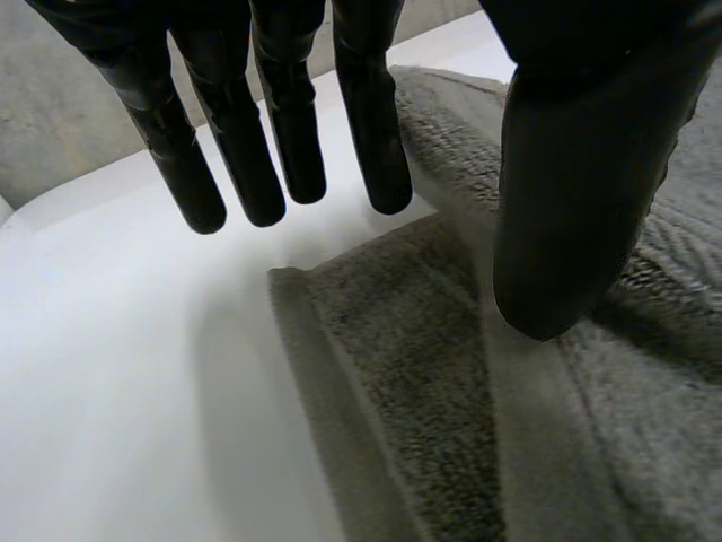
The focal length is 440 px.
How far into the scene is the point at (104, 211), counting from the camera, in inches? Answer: Approximately 14.4 in.
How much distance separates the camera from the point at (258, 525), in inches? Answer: Close to 4.6 in.
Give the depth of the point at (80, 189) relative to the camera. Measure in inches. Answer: Somewhere near 18.0 in.
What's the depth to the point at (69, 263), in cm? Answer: 30.3 cm from the camera.
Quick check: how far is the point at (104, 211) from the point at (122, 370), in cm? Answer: Approximately 23.2 cm.
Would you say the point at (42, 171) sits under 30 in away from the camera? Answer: yep
